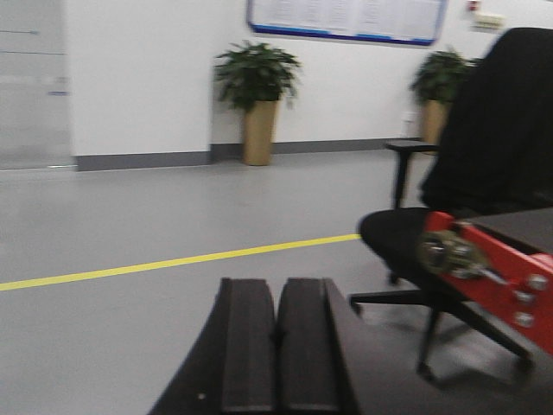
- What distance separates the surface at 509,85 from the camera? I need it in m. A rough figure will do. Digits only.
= 1.49
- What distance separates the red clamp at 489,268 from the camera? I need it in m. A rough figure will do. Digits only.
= 0.63
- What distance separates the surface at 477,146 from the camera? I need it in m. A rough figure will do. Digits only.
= 1.55
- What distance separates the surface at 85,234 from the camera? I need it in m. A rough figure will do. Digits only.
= 2.15
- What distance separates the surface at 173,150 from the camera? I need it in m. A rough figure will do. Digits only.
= 3.25
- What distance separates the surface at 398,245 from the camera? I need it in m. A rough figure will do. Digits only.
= 1.43
